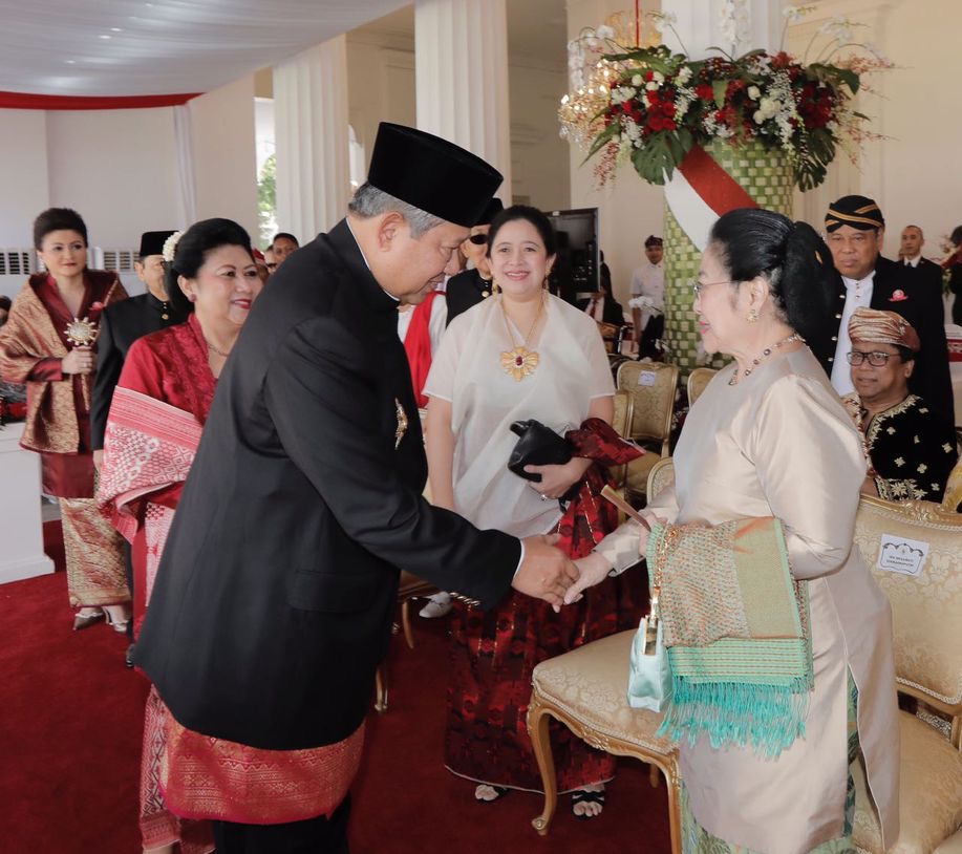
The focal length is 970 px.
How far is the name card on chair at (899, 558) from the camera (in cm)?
219.5
